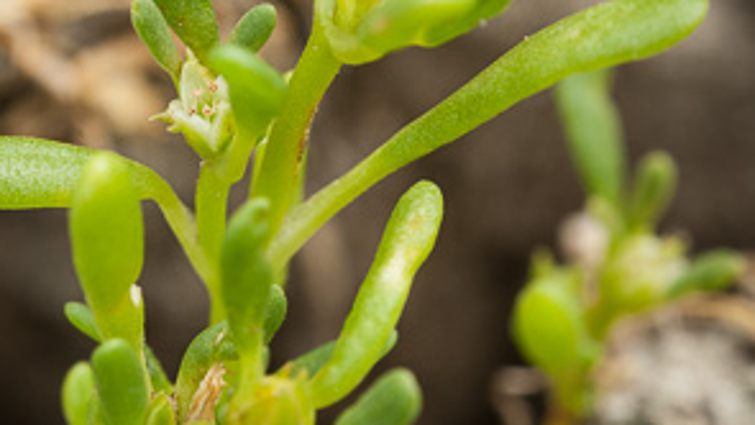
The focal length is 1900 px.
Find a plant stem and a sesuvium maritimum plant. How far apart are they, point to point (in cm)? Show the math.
Plant stem: at (295, 126), depth ≈ 8.0 cm
Sesuvium maritimum plant: at (267, 160), depth ≈ 8.1 cm
Gap across the image ≈ 0.2 cm
Depth gap = 8.1 - 8.0 = 0.1 cm
Total distance = √(gap across the image² + depth gap²) = √(0.2² + 0.1²) = 0.2 cm
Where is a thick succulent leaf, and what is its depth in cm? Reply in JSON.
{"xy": [513, 88], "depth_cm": 8.0}
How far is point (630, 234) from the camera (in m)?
0.118
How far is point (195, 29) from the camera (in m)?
0.081
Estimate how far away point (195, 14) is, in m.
0.081
